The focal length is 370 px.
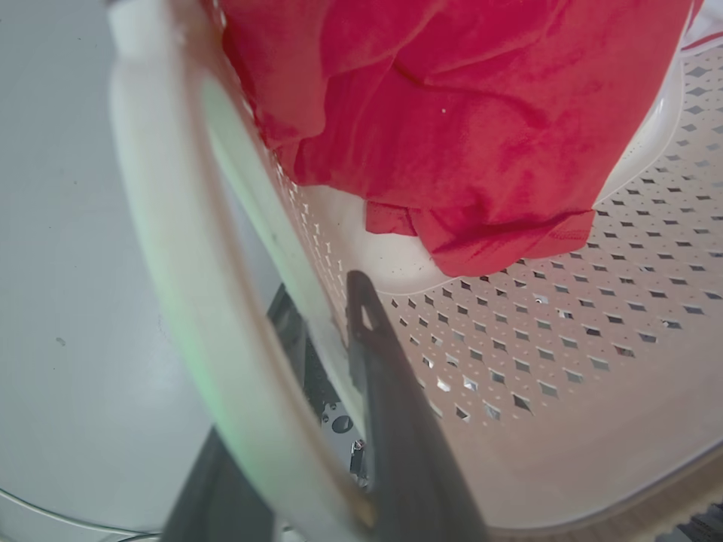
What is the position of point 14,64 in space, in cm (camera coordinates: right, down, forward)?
(-37.4, -22.3, 35.3)

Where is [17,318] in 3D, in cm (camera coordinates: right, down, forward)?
(-42.2, 6.0, 41.9)

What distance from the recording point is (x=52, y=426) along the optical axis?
468 mm

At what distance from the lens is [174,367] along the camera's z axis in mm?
482

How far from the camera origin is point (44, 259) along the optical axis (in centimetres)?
40.6

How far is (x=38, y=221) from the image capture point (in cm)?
39.4

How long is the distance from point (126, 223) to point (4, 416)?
1.046 feet

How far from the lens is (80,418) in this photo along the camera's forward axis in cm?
47.6

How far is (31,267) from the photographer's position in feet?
1.33

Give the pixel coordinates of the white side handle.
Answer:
(187, 285)

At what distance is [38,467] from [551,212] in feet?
2.23

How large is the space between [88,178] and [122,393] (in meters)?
0.28

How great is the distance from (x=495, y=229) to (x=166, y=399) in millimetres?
475

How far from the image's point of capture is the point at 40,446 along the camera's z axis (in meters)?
0.47

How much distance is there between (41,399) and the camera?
45.5cm
